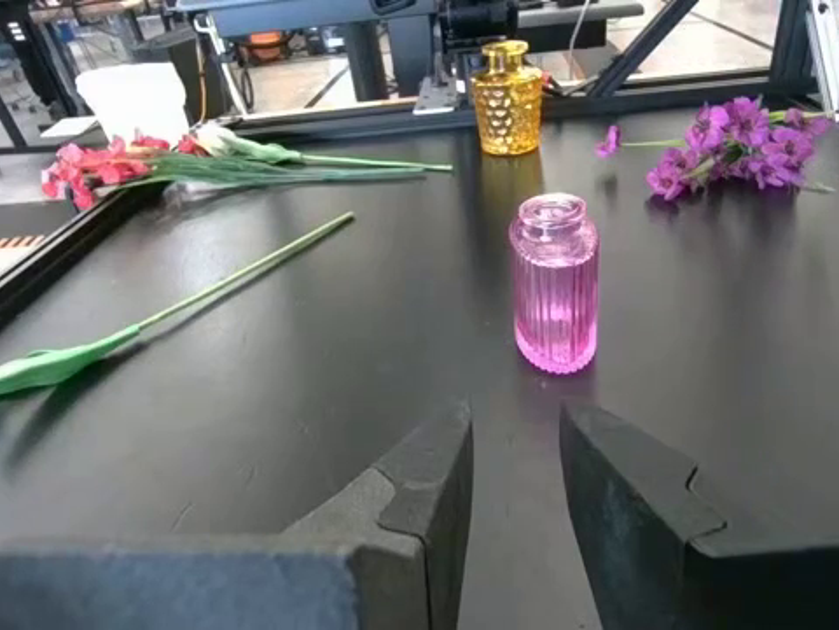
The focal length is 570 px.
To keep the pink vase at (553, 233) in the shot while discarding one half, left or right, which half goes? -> left
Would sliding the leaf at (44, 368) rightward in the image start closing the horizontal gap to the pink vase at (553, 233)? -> yes
